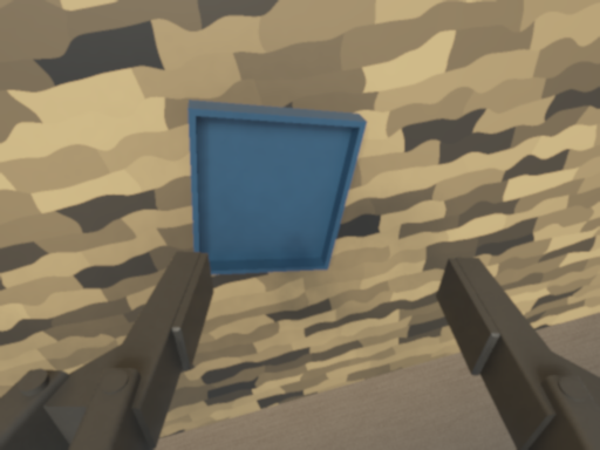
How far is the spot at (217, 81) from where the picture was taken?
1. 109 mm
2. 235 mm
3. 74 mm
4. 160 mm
4.
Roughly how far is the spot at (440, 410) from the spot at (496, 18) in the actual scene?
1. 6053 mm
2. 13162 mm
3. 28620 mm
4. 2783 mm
4.
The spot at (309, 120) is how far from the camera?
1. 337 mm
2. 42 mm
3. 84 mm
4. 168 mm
4.
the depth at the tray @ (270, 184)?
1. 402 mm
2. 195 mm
2.
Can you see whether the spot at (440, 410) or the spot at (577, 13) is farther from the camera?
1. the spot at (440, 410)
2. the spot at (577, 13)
1.
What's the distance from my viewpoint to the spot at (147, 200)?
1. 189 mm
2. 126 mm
1.
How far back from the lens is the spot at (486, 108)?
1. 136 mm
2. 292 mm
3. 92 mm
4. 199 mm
4.
